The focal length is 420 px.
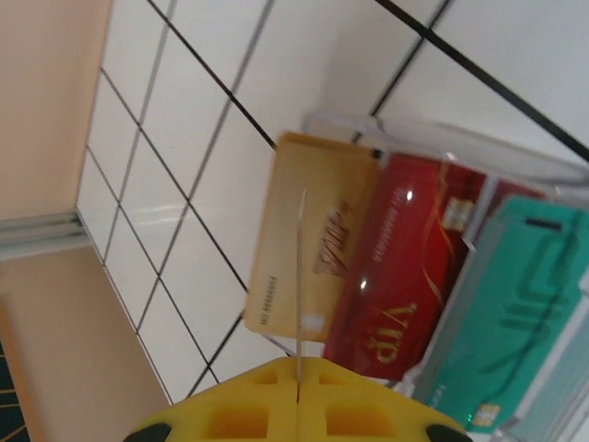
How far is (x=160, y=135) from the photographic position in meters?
0.356

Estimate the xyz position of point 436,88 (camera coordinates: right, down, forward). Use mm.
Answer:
(61, -57, 180)

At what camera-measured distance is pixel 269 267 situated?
0.554 ft

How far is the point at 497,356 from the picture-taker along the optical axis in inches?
5.47

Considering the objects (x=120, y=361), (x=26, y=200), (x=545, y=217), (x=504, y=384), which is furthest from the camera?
(x=26, y=200)

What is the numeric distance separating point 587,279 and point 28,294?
578 millimetres

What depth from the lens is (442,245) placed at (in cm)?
14.0

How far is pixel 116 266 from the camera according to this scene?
0.468m

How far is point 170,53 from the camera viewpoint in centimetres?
32.7

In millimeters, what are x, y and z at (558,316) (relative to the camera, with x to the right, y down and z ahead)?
(85, 31, 133)

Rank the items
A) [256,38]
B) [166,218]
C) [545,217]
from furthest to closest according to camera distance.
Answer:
[166,218] → [256,38] → [545,217]

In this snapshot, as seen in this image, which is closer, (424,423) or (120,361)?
(424,423)

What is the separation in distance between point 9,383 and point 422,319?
1.560 feet

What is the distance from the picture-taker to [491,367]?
14.1 centimetres

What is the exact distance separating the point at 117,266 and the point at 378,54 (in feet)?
1.263

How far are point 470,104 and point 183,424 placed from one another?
0.161 meters

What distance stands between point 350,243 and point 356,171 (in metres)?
0.028

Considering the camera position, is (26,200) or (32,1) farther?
(26,200)

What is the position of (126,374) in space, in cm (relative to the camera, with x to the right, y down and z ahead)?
(-19.6, 17.9, 47.9)

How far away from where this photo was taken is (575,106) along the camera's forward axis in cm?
14.6

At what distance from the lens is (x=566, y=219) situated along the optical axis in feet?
0.397

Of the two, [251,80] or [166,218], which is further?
[166,218]

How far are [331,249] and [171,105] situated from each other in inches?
9.15
